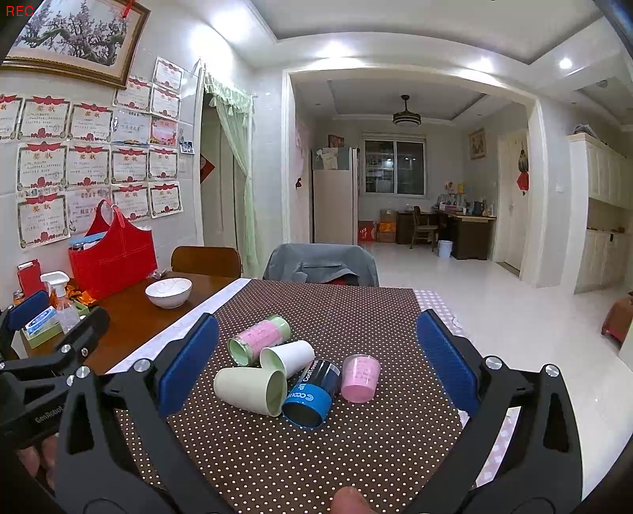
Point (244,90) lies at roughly 80.4 inches from the camera.
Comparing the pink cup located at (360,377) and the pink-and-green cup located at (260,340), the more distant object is the pink-and-green cup.
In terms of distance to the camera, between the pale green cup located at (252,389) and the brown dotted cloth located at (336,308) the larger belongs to the brown dotted cloth.
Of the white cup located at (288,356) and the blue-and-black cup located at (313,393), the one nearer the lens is the blue-and-black cup.
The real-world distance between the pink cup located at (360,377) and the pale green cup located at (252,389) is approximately 6.6 inches.
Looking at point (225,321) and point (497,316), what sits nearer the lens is point (225,321).
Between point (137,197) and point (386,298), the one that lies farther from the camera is point (137,197).
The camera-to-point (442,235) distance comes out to 157.1 inches.
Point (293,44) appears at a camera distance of 69.7 inches.
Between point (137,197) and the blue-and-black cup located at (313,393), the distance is 50.2 inches.
